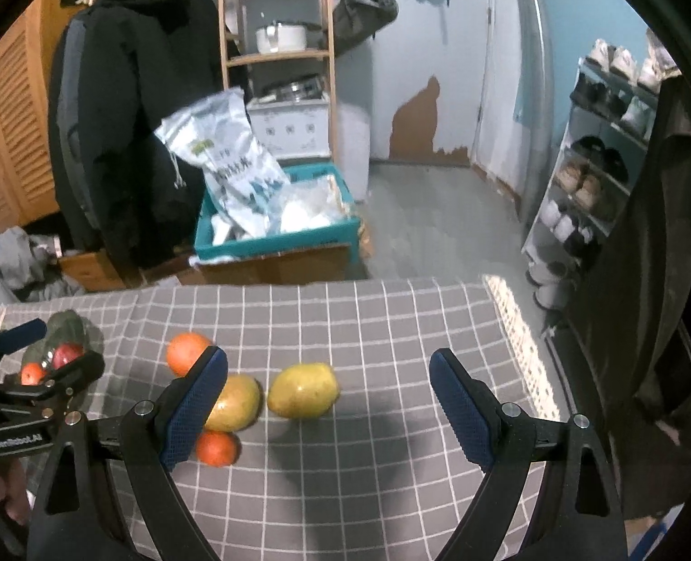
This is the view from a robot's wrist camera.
depth at the spot at (253, 197) - 55 centimetres.
direct distance the spot at (500, 429)–the spot at (471, 469) - 26 centimetres.
the spot at (373, 306) distance from viewpoint - 39 centimetres.
distance the spot at (253, 197) to the spot at (373, 306) - 36 centimetres.
the spot at (553, 276) distance from the spot at (340, 286) - 98 centimetres.
closer one (the spot at (500, 429), the spot at (239, 505)) - The spot at (500, 429).
distance camera to the spot at (471, 469) - 24 centimetres.
the spot at (340, 286) camera range - 40 centimetres.
